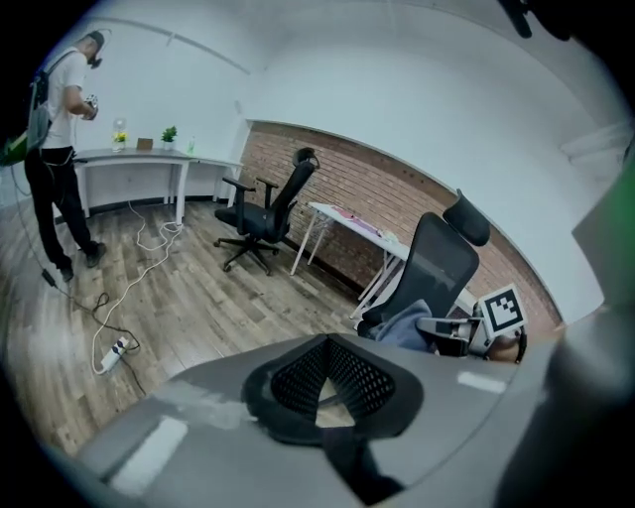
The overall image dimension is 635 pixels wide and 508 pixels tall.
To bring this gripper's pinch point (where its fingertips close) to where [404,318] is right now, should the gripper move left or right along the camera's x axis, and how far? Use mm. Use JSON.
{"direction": "right", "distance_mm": 163}

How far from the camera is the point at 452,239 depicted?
1.790 feet

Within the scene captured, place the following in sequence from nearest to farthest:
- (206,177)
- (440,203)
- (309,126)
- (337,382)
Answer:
1. (337,382)
2. (440,203)
3. (309,126)
4. (206,177)

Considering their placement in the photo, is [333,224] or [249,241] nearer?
[249,241]

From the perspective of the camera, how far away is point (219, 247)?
1.301m

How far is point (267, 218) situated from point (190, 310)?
79.7 cm

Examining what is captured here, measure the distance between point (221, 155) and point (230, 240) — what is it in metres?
1.513

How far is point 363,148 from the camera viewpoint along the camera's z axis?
123.5cm

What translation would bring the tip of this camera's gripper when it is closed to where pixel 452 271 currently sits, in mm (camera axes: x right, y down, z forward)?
(620, -10, 475)

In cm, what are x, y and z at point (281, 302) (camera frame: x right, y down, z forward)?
(-32.5, 31.5, 113.4)

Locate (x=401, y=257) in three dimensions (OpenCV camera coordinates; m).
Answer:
(0.489, -0.031, 0.864)

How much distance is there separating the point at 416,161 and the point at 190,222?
2382 mm

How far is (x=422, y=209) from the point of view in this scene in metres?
1.189

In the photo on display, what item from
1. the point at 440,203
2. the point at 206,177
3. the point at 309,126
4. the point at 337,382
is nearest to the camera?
the point at 337,382

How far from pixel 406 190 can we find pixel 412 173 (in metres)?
0.171

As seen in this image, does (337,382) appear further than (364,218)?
No

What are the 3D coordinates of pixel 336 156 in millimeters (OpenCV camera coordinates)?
(150, -1112, 1364)

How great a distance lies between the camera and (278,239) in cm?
118.1

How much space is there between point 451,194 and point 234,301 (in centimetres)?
199.6

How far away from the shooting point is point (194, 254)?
1.082 meters

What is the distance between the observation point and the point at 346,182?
140.6 cm

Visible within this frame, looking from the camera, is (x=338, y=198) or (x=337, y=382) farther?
(x=338, y=198)

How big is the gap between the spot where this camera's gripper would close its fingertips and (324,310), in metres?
1.208

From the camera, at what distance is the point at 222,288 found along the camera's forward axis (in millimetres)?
979

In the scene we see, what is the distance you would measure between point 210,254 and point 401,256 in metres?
1.541

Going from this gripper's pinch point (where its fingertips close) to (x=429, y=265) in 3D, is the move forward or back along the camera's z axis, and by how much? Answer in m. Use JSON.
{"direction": "forward", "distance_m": 0.460}

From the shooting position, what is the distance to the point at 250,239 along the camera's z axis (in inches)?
50.96
